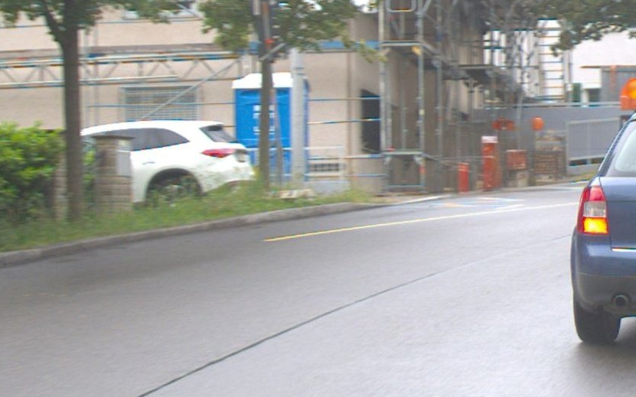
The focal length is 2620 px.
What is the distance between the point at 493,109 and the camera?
189ft

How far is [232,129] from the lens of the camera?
134 ft

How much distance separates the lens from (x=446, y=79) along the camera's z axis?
58343 millimetres

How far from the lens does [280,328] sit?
1705cm

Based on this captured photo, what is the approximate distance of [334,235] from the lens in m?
28.2

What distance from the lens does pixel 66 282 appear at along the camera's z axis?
2185 cm

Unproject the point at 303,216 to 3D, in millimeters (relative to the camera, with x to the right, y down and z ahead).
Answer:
(-177, 216, 31837)

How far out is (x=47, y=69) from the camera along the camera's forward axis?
168 feet

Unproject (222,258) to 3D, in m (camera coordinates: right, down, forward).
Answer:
(-0.90, 0.57, 24.80)

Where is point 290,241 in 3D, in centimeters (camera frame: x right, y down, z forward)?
(-29, 44, 2721)

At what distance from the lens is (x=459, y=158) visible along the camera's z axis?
5136cm

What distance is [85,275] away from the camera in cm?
2277
